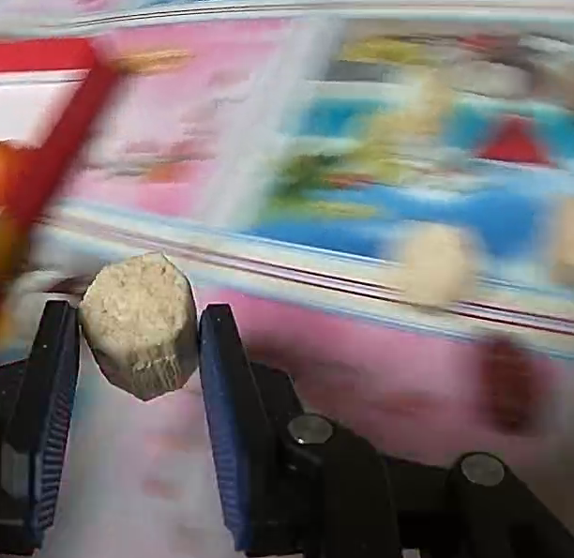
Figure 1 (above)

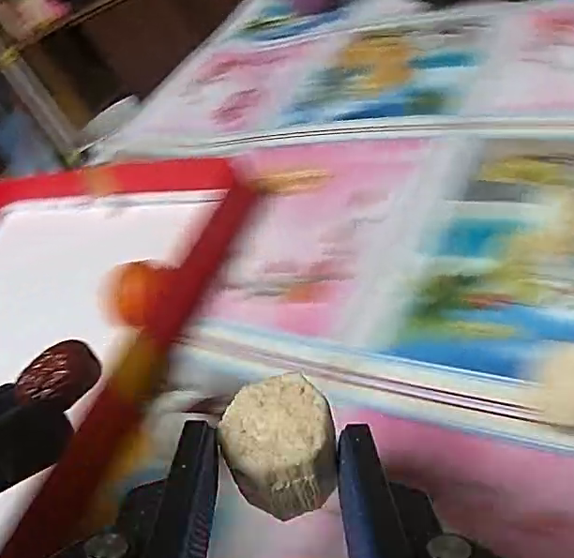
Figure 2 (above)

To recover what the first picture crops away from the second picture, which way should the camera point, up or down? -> up
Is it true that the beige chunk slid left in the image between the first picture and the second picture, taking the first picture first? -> no
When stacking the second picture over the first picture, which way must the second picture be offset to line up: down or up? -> up
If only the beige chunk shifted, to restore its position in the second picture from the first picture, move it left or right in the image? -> right
